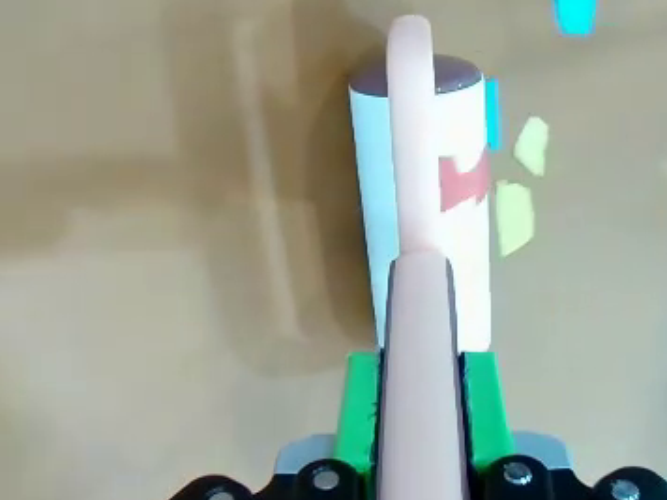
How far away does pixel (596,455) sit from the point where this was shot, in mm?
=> Around 440 mm
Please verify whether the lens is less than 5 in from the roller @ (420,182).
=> No
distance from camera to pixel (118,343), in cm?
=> Around 18.9 cm
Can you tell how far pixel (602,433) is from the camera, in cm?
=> Around 43.0 cm
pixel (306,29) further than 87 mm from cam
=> Yes
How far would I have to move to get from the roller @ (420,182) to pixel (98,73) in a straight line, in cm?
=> Around 8.5 cm
